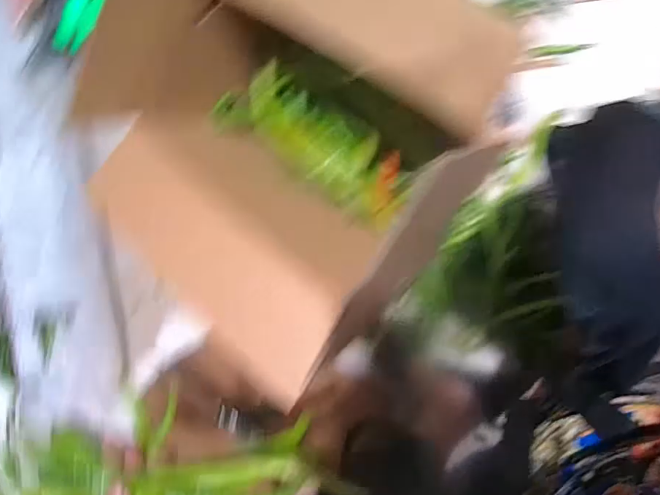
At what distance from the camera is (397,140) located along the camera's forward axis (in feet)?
1.51

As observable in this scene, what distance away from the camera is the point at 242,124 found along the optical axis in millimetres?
557

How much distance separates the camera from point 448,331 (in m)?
0.68

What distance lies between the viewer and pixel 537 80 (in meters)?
0.50

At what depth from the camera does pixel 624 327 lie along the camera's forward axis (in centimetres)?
19.6

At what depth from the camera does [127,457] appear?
0.956 feet

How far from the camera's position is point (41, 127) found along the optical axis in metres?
0.86
